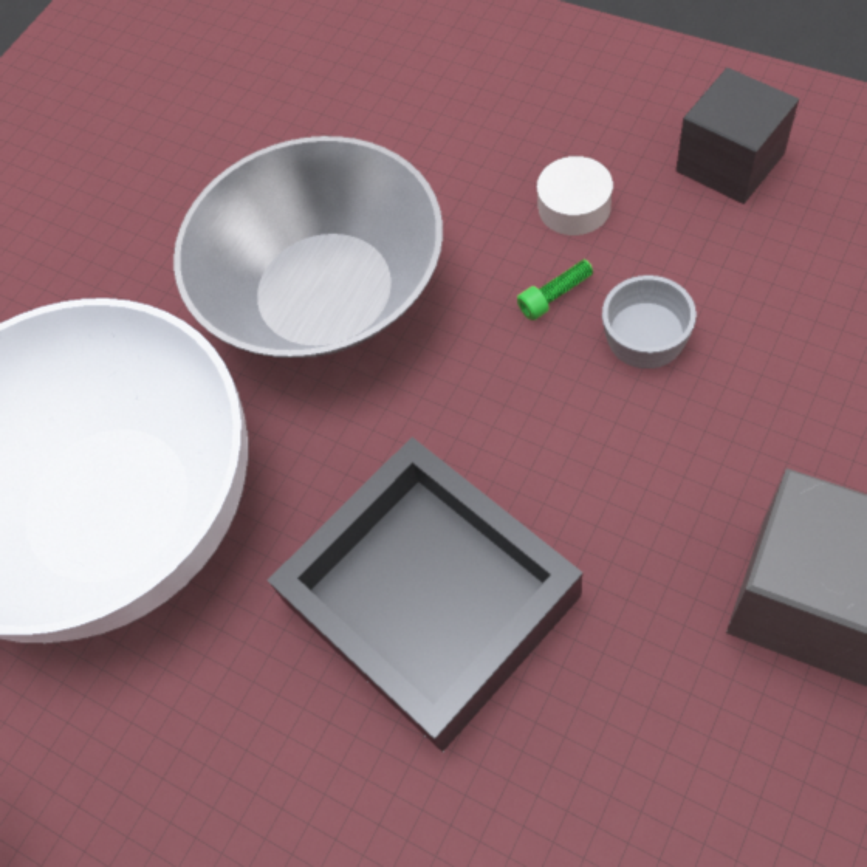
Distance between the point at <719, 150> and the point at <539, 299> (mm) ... 99 millimeters
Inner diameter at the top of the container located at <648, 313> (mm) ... 32 millimeters
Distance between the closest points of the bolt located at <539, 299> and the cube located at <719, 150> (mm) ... 67 millimeters
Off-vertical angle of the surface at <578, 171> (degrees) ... 90 deg
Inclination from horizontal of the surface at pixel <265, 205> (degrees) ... 54 deg
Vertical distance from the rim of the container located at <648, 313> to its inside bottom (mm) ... 14 millimeters
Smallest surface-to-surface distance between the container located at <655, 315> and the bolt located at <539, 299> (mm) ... 17 millimeters
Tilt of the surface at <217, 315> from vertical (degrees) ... 32 deg
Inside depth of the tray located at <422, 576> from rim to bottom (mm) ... 17 millimeters
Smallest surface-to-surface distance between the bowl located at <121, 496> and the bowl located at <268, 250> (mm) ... 5 millimeters
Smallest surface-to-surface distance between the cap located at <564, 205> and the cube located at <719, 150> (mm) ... 32 millimeters
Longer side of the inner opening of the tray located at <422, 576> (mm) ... 67 millimeters
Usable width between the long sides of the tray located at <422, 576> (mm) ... 60 millimeters
